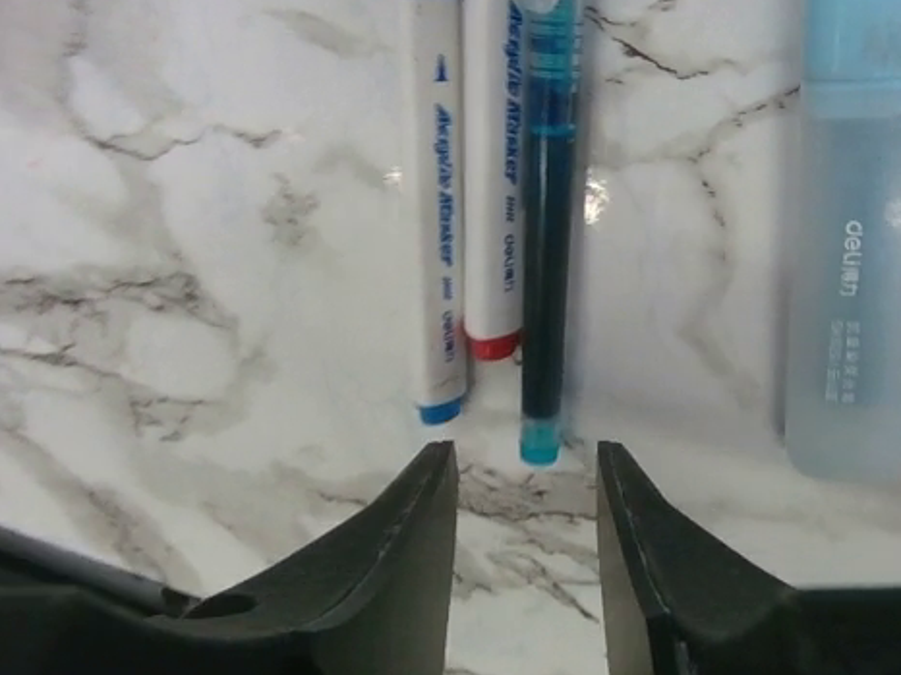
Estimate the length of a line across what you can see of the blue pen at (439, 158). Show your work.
Actual span ≈ 1.1 cm
Edge pixels: (404, 159), (460, 158)
Apparent span = sqrt((460 - 404)^2 + (159 - 158)^2) = 56 px
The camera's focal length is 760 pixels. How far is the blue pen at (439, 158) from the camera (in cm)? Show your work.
Distance from the camera = focal length * actual span / apparent span = 760 * 1.1 / 56 = 14.9 cm
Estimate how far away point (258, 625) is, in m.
0.064
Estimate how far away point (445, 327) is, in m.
0.169
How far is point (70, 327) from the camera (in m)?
0.212
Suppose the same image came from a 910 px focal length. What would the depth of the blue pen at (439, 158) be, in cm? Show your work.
Distance from the camera = focal length * actual span / apparent span = 910 * 1.1 / 56 = 17.9 cm
